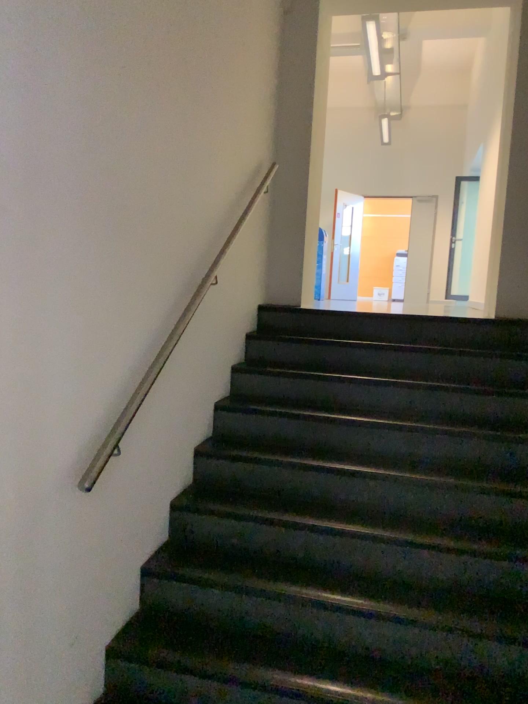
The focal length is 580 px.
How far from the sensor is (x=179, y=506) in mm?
2566

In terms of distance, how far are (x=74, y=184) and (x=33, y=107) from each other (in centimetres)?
24

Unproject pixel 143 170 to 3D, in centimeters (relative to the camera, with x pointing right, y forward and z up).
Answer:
(-41, 202, 60)

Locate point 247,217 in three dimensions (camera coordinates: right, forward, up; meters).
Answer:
(-0.09, 3.38, 0.73)

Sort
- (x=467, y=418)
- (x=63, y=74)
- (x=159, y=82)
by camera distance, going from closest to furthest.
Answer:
1. (x=63, y=74)
2. (x=159, y=82)
3. (x=467, y=418)

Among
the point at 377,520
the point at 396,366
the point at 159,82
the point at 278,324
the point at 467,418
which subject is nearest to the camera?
the point at 159,82

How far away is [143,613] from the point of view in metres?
2.24

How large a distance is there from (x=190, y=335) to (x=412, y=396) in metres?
1.25

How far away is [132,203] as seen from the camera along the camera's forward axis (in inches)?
77.0

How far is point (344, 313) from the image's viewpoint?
12.4 feet

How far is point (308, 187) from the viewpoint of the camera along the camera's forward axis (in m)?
4.06

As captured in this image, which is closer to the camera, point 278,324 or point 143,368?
point 143,368

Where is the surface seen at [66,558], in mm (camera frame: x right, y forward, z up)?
(-580, 1720, -630)

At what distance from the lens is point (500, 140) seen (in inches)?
155

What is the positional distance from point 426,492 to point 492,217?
91.4 inches

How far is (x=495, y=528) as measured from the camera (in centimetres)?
237

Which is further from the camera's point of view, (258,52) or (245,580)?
(258,52)

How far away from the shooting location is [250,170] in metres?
3.40

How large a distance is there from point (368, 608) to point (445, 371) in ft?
4.98

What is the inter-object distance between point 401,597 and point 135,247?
1590 mm

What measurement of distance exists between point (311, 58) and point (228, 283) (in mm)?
1804

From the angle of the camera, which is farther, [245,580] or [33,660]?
[245,580]

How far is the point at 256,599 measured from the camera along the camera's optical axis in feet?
7.18
